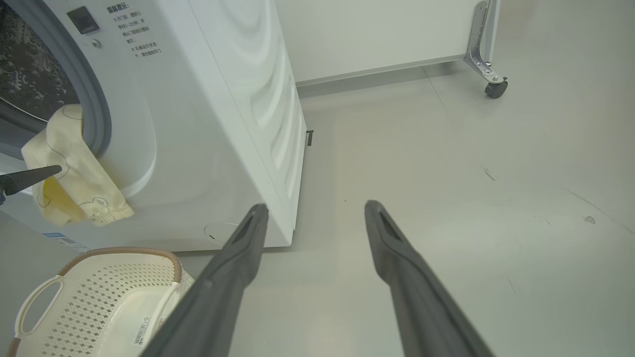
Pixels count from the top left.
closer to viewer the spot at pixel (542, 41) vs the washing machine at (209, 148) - the washing machine at (209, 148)
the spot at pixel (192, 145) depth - 30.1 centimetres
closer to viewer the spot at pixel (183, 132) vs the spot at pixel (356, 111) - the spot at pixel (183, 132)
